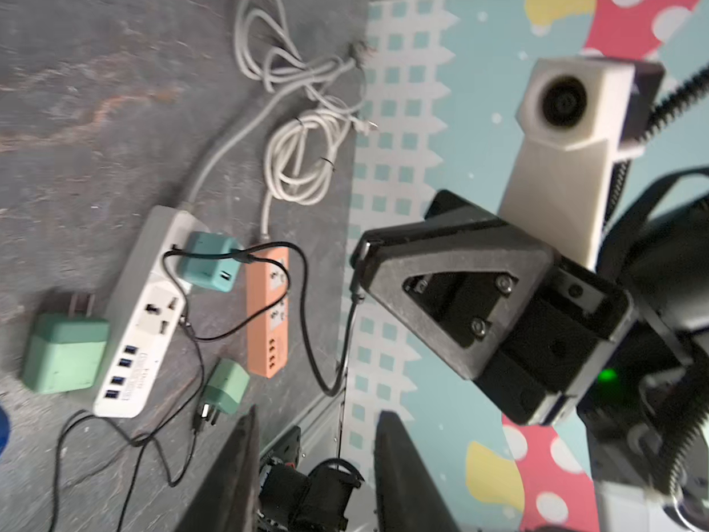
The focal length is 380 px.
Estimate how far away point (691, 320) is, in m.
0.20
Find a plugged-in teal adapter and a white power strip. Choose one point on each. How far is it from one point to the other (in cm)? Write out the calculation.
Plugged-in teal adapter: at (209, 273), depth ≈ 30.9 cm
White power strip: at (144, 311), depth ≈ 30.4 cm
Offset across the image ≈ 5.7 cm
Depth offset = 30.9 − 30.4 = 0.5 cm
Total distance = √(offset across the image² + depth offset²) = √(5.7² + 0.5²) = 5.7 cm
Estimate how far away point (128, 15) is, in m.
0.30
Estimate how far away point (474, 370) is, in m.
0.18
